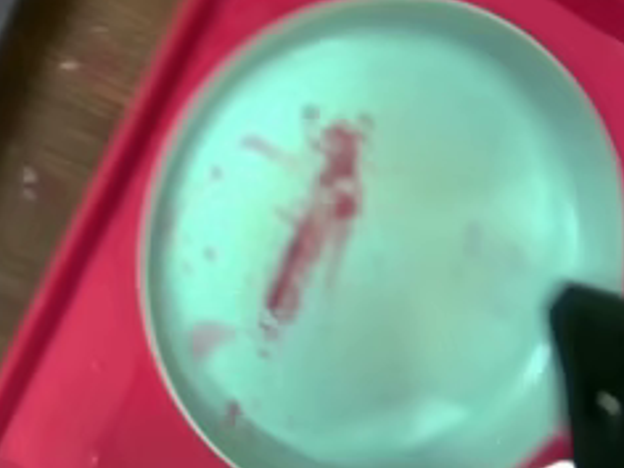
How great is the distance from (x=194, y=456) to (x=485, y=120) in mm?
166

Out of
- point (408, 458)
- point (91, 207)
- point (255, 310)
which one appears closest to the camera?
point (91, 207)

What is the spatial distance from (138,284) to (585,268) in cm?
17.2

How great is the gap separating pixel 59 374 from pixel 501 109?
0.192 metres

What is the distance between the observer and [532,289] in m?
0.354

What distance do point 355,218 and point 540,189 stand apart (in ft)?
0.250

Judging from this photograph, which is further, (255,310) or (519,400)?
(519,400)

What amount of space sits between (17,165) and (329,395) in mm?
143

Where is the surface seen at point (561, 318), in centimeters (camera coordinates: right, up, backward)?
(8.7, -3.1, -32.7)

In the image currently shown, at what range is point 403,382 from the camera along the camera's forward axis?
33.8cm

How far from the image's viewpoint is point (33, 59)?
0.933ft

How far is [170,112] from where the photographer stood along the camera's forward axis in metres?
0.302

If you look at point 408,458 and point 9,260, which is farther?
point 408,458

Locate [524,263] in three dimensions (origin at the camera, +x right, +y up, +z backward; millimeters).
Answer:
(80, -12, -352)

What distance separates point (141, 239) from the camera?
28.6 centimetres

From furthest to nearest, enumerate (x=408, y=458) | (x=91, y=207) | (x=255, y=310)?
(x=408, y=458) → (x=255, y=310) → (x=91, y=207)

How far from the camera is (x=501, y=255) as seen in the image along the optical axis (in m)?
0.348

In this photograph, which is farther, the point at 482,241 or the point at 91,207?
the point at 482,241

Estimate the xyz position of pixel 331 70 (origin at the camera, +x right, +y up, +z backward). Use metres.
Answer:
(0.006, 0.059, -0.318)

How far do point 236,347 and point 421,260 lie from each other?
0.078 metres

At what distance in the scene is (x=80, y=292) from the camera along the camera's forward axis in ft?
0.959

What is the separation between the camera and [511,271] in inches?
13.79

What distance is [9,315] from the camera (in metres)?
0.286
